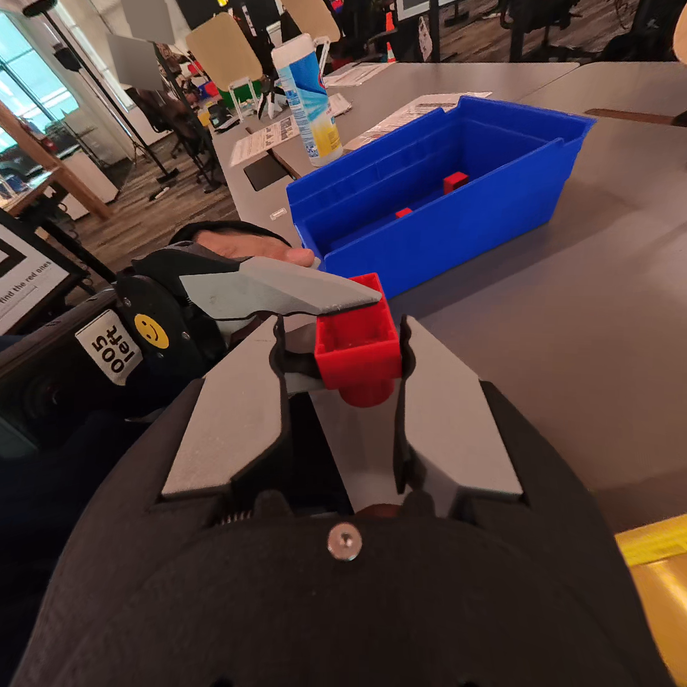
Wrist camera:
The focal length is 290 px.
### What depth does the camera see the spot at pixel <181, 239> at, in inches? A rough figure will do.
8 inches.

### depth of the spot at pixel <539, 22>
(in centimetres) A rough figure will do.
197 centimetres.

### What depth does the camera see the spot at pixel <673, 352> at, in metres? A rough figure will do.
0.22 metres.

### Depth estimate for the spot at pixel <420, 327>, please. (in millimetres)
120 millimetres.

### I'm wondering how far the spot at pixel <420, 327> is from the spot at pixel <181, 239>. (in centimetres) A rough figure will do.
18 centimetres.

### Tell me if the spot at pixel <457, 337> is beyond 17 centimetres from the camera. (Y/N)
Y.

